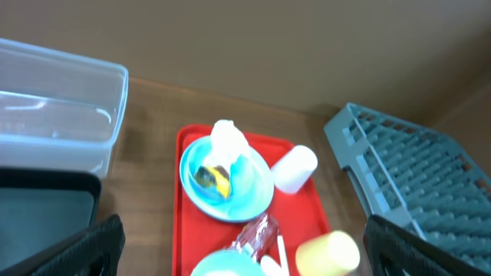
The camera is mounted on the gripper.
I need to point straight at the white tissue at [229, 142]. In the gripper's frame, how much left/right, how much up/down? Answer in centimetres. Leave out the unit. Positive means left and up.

[2.9, -12.3]

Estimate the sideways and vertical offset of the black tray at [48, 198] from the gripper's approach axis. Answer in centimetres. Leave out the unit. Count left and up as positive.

[26.9, -14.9]

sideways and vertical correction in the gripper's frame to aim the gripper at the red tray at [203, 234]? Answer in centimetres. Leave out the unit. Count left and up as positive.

[6.6, -23.4]

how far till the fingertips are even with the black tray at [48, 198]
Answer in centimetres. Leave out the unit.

19.5

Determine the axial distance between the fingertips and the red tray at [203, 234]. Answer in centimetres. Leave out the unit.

21.4

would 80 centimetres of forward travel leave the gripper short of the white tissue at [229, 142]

no

